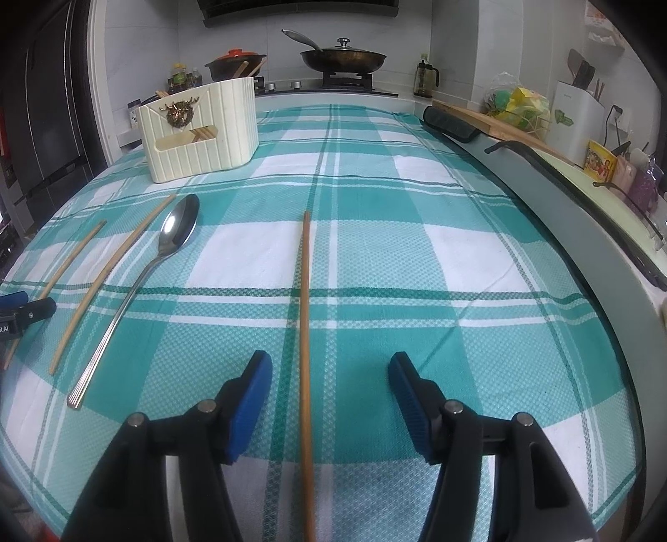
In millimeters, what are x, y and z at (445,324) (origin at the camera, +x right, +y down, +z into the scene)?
(67, 21, 135)

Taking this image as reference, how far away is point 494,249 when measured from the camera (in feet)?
0.597

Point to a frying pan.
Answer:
(342,58)

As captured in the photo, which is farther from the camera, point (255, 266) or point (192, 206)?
point (192, 206)

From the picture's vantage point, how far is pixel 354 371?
0.118 meters

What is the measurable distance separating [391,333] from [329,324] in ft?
0.110

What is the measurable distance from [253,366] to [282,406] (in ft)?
0.082

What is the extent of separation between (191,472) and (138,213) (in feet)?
0.969

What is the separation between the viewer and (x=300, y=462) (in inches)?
3.46

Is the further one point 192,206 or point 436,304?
point 192,206

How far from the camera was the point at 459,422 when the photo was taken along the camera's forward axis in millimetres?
66

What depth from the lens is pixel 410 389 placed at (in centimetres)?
8.7

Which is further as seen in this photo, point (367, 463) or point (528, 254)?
point (528, 254)

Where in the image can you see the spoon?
[138, 287]

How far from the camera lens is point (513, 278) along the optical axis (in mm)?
160

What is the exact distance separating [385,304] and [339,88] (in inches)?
34.40

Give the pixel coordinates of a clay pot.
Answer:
(234, 62)

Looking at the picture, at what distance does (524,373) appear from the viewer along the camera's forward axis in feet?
0.356

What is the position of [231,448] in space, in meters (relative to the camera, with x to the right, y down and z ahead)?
(-0.027, 0.045, 0.058)

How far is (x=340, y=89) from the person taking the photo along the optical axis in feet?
2.143
